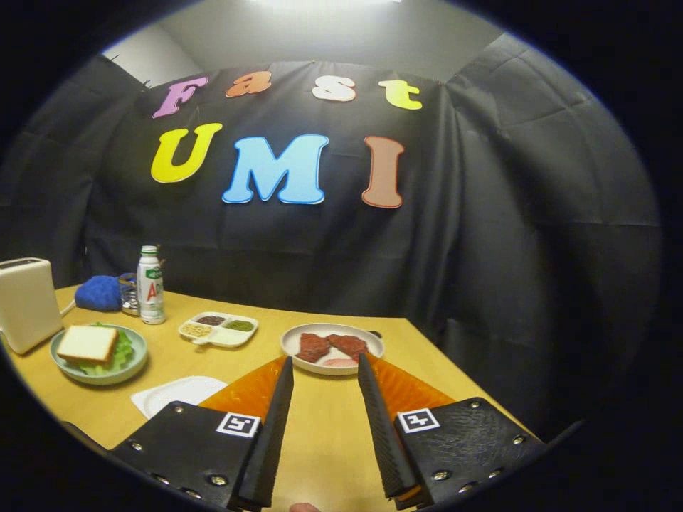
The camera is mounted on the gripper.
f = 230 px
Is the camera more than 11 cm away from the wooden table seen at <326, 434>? Yes.
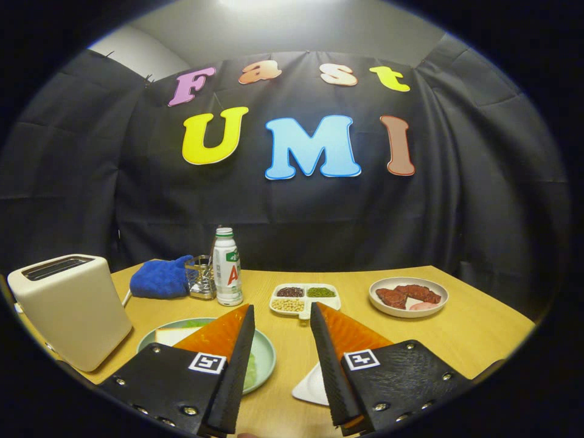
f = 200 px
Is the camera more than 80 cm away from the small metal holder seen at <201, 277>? No.
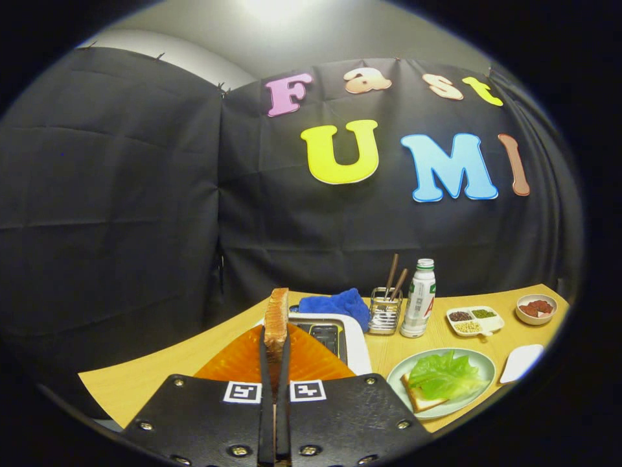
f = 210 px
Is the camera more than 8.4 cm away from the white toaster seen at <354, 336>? Yes.
